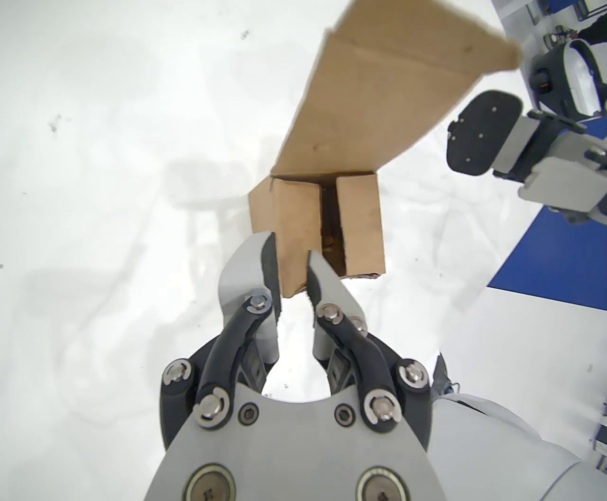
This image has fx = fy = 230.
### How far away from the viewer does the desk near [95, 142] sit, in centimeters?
Its depth is about 16.6 cm.

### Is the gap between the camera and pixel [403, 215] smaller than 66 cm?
Yes.

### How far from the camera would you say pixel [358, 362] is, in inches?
Maybe 2.7 in.

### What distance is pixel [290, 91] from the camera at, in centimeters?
21.7 cm from the camera.

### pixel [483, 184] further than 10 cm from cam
Yes.

